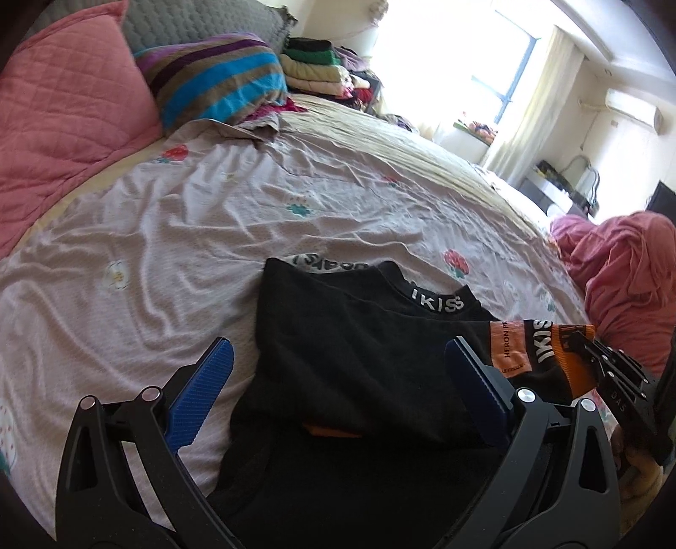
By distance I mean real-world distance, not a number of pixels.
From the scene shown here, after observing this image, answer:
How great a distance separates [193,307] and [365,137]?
930 mm

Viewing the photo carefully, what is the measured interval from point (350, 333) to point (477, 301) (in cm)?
23.2

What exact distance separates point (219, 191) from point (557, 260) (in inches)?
40.21

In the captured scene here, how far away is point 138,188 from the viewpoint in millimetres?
286

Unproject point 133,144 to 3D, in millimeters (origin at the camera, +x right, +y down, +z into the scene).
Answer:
(-426, -261, 370)

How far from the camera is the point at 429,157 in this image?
1071mm

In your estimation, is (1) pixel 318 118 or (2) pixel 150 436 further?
(1) pixel 318 118

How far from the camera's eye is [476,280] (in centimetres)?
42.3

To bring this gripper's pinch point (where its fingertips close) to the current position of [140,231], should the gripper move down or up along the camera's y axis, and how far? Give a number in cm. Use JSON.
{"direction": "up", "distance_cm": 7.6}

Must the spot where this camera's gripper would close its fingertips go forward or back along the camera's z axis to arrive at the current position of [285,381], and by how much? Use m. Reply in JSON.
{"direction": "forward", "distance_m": 0.039}

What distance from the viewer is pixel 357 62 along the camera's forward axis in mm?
1683

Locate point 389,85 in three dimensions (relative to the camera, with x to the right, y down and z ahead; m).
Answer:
(0.537, -1.892, 2.152)

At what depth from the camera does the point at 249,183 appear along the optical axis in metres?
0.38

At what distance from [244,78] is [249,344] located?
2.274ft

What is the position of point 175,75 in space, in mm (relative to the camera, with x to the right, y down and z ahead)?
(-378, -452, 387)

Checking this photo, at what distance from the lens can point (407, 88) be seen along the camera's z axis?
7.076 feet

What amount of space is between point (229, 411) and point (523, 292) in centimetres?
57.0

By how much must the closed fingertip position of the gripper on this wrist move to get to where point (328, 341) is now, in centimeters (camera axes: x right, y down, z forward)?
(-0.7, 2.4, 7.7)

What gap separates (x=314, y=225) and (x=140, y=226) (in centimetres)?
22.9

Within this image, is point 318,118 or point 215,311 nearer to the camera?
point 215,311

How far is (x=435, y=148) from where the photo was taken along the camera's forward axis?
138.0 cm

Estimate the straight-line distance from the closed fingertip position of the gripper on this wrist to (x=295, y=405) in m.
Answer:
0.07

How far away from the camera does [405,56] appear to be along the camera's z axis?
1922 mm

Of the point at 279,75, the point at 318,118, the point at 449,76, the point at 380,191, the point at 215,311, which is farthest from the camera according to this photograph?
the point at 449,76

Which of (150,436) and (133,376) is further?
(133,376)

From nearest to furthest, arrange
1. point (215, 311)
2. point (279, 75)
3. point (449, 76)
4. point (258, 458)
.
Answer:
point (258, 458), point (215, 311), point (279, 75), point (449, 76)

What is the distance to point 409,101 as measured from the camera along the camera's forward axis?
224.8 cm
